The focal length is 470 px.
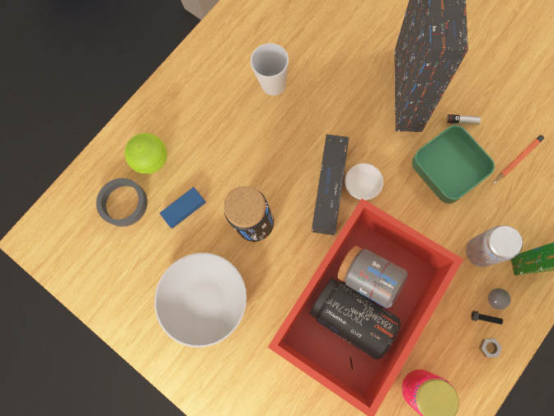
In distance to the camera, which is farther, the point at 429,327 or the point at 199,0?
the point at 199,0

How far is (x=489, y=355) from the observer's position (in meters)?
0.831

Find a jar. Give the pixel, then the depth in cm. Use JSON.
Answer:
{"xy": [494, 246], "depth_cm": 76.8}

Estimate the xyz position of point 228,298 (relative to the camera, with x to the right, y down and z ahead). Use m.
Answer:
(-0.093, 0.175, 0.905)

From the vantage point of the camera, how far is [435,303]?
76.1cm

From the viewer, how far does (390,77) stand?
99.2 centimetres

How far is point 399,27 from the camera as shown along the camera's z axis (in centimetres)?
101.8

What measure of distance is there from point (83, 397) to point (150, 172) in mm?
1204

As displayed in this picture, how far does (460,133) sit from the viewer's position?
936 millimetres

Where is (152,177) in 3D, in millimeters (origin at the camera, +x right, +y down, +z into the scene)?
(-260, -63, 982)

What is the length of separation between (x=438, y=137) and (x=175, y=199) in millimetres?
553

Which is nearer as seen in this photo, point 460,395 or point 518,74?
point 460,395

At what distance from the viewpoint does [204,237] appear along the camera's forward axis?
0.943 meters

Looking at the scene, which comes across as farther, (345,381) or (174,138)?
(174,138)

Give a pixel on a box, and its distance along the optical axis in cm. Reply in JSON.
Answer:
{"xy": [427, 59], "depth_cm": 69.3}

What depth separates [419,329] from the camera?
75.4 cm

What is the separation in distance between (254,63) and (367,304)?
518mm

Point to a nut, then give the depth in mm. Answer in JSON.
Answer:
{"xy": [496, 347], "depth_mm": 836}

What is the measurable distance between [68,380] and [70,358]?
7.6 cm

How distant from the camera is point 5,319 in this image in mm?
1841
